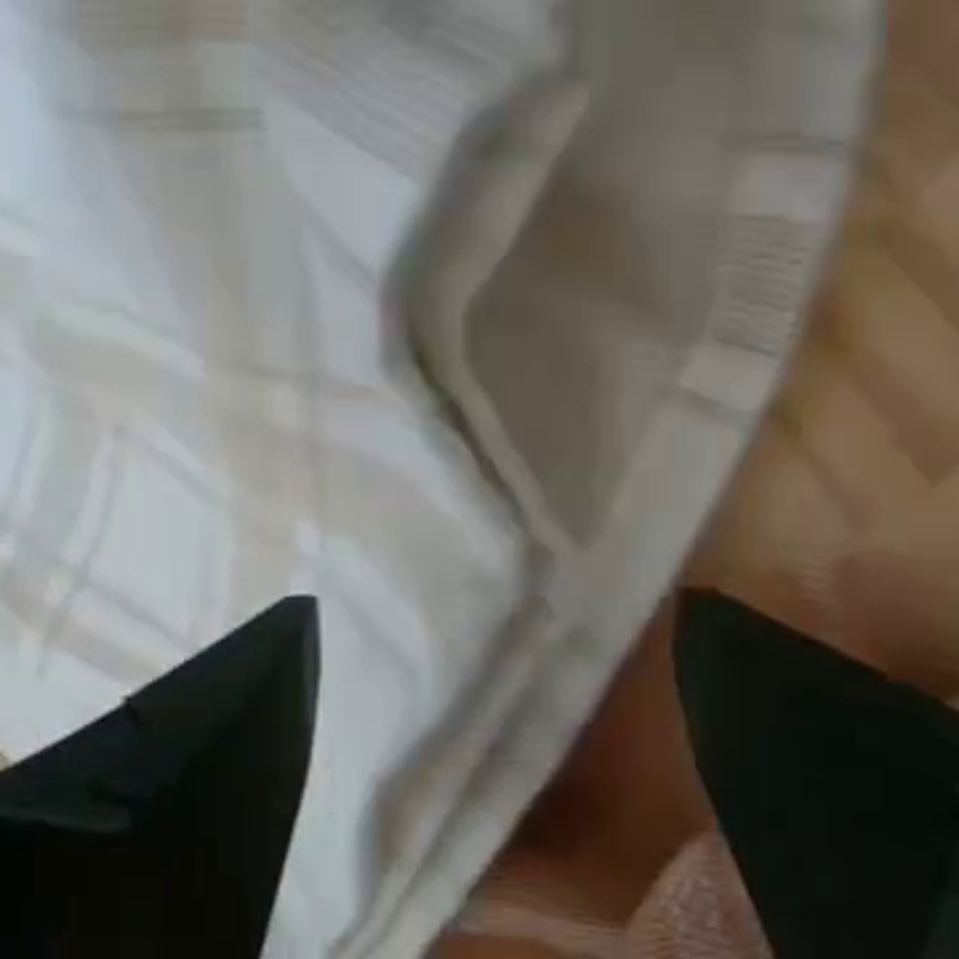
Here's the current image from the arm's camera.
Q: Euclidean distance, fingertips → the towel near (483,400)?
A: 5.7 centimetres.
